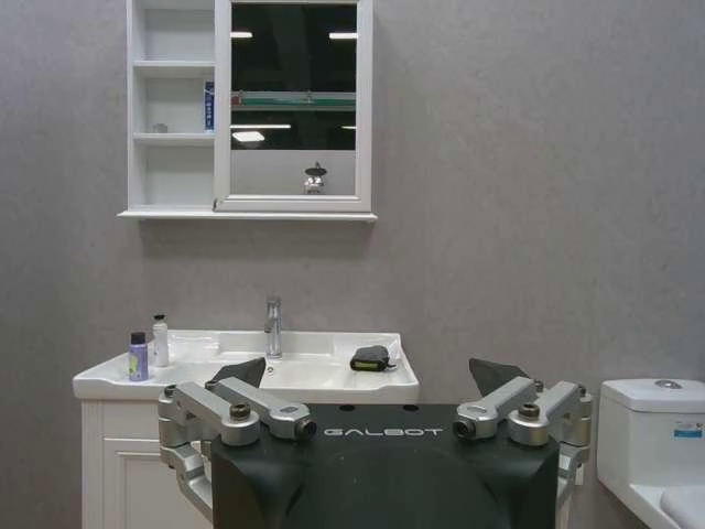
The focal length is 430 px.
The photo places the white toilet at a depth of 1253 mm.
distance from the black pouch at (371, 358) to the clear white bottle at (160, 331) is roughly 603 mm
